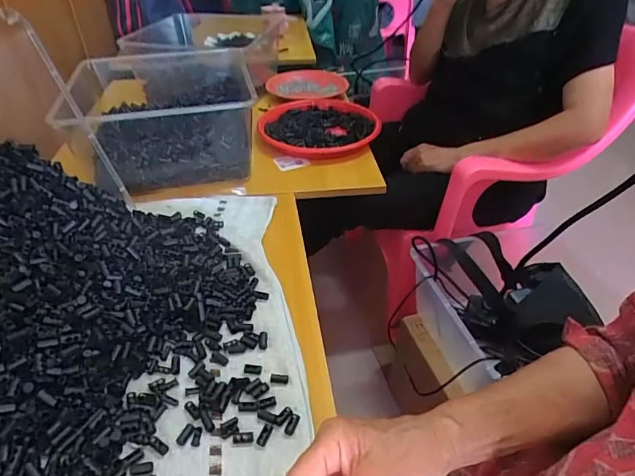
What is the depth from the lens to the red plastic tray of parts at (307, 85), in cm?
114.1
